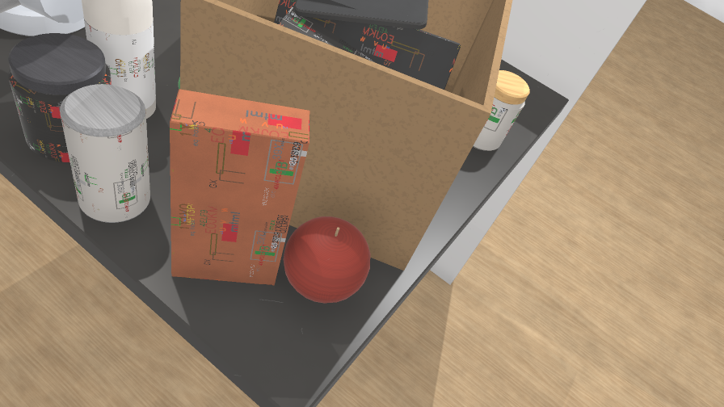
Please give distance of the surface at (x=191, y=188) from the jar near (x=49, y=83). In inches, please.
About 7.5 in

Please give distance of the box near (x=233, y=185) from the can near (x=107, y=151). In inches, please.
About 4.9 in

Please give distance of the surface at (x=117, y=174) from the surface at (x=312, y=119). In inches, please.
About 7.1 in

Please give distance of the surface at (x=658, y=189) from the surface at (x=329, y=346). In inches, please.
About 69.3 in

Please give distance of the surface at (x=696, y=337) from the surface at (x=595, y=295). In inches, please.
About 11.7 in

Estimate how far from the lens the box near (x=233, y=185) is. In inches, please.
About 16.2 in

